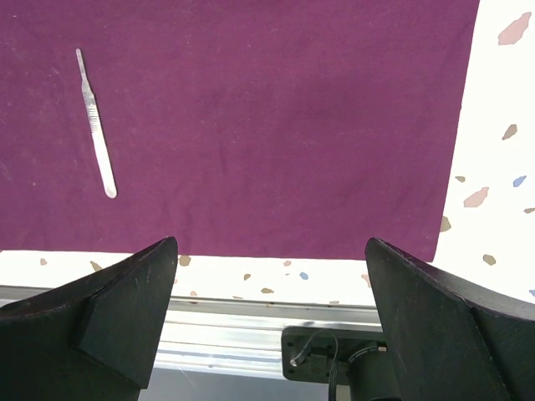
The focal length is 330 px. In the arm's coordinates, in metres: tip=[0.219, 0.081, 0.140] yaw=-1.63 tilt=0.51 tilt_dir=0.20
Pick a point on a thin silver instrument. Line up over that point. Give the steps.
Thin silver instrument: at (103, 158)
Where the gripper would land: (295, 168)
Gap right in the picture ≈ -0.170 m
Gap up in the picture ≈ 0.004 m
Picture right, in the arm's axes = (cos(yaw), sin(yaw)) = (cos(-1.63), sin(-1.63)) = (-0.059, -0.998)
Picture up, in the arm's axes = (-sin(yaw), cos(yaw)) = (0.998, -0.059)
Move = gap right × picture right + gap up × picture up = -0.170 × (-0.059, -0.998) + 0.004 × (0.998, -0.059) = (0.014, 0.169) m
Target = tip + move = (0.219, 0.081) + (0.014, 0.169) = (0.233, 0.250) m
Distance to move = √(0.014² + 0.169²) = 0.170 m
Lined up before the move (within 0.02 m)? 0.170 ≥ 0.02, so no
